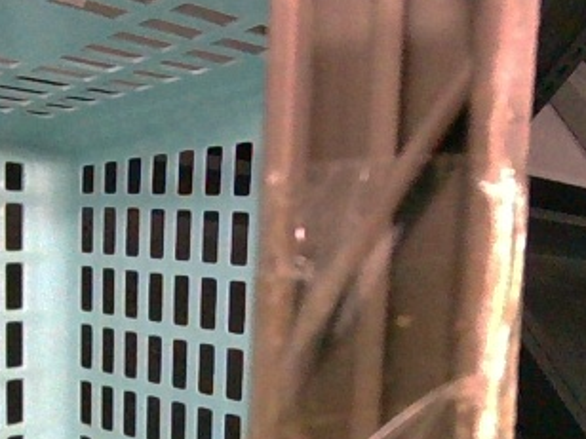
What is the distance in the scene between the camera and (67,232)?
0.359m

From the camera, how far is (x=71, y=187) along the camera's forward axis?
0.358 meters

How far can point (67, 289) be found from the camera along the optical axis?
0.357 metres

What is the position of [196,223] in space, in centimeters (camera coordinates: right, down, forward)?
(-4.0, 0.2, 31.5)

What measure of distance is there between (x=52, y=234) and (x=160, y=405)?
0.095 m

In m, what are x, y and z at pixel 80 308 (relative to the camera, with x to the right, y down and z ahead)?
(-0.101, 0.043, 0.357)

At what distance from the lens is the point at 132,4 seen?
202 millimetres

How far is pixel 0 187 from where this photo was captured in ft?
1.105

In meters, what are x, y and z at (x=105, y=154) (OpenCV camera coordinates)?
(-0.084, -0.028, 0.345)

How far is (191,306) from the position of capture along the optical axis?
0.316m

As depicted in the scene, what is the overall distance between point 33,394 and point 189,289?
101mm

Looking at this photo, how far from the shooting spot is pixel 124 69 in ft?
0.821

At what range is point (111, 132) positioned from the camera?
0.320 meters

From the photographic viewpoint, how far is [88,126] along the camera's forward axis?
313 mm
